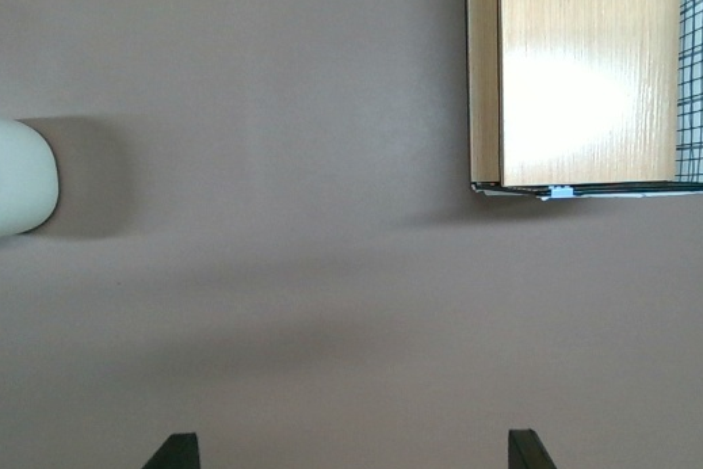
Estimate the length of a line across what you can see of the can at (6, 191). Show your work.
Real span ≈ 11.8 cm
Endpoints: (6, 119), (6, 236)
Span in the image = 236 − 119 = 117 px
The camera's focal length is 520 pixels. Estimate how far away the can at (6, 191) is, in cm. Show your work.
Distance = focal length × real span ÷ span in the image = 520 × 11.8 ÷ 117 = 52.4 cm
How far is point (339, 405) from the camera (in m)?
0.641
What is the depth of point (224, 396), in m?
0.634
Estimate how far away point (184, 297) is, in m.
0.618
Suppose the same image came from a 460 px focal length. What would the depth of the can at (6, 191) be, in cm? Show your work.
Distance = focal length × real span ÷ span in the image = 460 × 11.8 ÷ 117 = 46.4 cm
